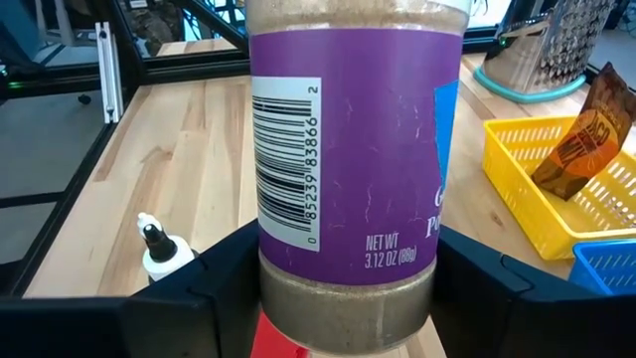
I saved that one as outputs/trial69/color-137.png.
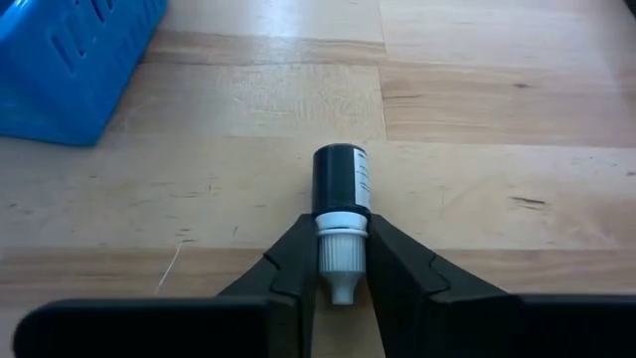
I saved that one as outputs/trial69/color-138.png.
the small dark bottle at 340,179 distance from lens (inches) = 3.9
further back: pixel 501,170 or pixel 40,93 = pixel 501,170
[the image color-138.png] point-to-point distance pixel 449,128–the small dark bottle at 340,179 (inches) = 2.3
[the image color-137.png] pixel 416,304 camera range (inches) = 3.0
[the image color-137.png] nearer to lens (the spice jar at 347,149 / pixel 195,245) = spice jar at 347,149
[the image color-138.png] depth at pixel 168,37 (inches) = 5.4
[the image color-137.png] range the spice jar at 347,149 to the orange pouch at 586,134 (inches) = 13.8
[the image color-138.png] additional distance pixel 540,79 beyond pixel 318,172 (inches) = 1.7
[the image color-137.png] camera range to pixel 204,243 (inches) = 12.4
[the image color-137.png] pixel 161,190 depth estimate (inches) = 14.5
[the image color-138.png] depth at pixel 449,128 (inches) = 5.1
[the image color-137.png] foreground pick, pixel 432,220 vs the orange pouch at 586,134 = pixel 432,220
